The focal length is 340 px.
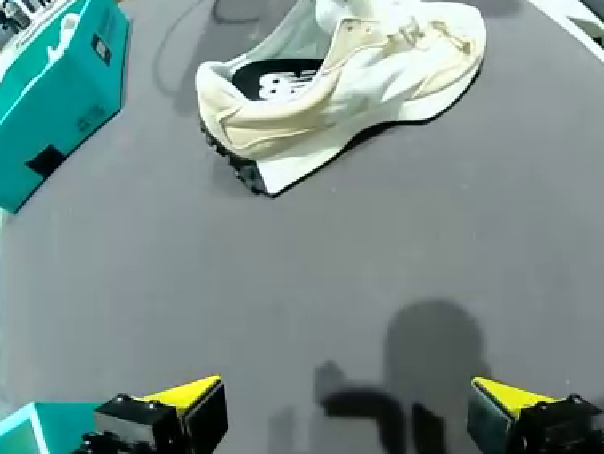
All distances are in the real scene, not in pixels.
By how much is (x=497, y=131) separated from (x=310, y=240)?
19.9 centimetres

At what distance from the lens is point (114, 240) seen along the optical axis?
1.120 ft

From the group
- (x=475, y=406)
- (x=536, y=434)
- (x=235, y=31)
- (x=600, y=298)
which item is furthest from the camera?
(x=235, y=31)

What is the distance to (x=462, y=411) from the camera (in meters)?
0.194

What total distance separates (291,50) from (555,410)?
296 mm

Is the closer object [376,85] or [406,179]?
[376,85]

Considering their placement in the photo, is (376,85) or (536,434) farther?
(376,85)

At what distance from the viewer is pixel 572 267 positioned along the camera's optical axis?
0.206 metres

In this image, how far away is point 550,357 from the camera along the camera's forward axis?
187 millimetres

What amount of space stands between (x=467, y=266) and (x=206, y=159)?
26.9 centimetres

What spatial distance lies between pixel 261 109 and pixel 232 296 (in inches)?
5.90

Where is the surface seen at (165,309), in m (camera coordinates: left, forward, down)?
(0.129, 0.290, 0.072)

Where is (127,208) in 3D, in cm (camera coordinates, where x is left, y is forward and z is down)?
(20.2, 35.2, -2.5)

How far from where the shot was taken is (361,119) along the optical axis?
0.276 metres

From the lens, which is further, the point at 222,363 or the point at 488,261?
the point at 222,363

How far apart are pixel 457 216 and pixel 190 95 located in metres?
0.345

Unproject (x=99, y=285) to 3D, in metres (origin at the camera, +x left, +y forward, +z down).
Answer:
(0.229, 0.326, 0.057)

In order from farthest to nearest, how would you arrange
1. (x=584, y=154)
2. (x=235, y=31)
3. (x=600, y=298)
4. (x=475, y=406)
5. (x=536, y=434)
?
(x=235, y=31) → (x=584, y=154) → (x=600, y=298) → (x=475, y=406) → (x=536, y=434)

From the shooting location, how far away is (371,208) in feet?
0.890

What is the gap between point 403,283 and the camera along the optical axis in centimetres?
24.2

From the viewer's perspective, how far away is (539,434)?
52mm

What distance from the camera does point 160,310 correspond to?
29.1 centimetres

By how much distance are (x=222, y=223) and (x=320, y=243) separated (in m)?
0.095
